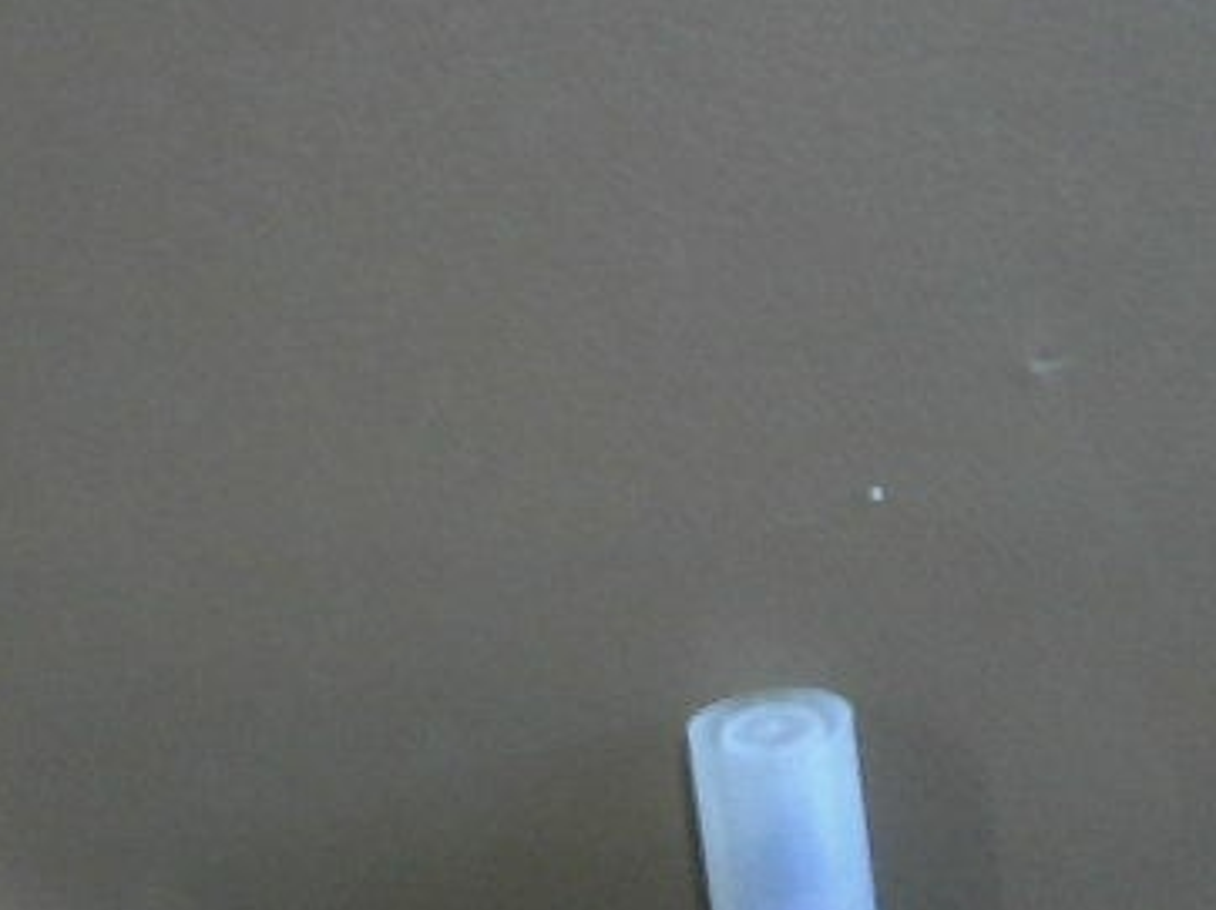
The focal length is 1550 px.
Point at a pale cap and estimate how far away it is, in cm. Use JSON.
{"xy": [784, 861], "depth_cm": 14.5}
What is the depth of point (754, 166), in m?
0.15
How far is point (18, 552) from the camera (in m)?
0.15
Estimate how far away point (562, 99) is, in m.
0.15
